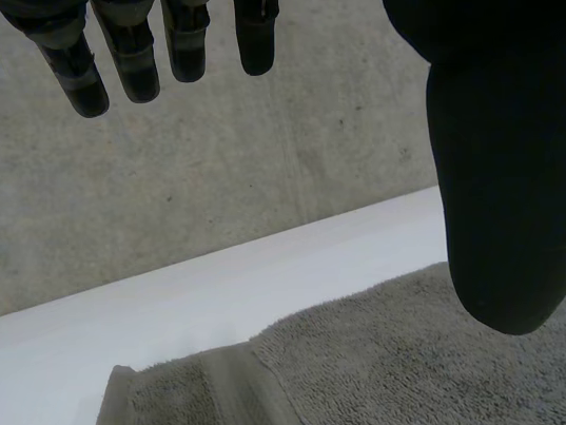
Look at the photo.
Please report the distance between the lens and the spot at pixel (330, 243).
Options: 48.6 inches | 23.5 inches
23.5 inches
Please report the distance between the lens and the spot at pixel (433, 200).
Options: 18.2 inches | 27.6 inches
27.6 inches
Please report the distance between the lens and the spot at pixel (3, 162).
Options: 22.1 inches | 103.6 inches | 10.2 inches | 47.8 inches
22.1 inches
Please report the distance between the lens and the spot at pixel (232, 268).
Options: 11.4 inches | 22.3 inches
22.3 inches
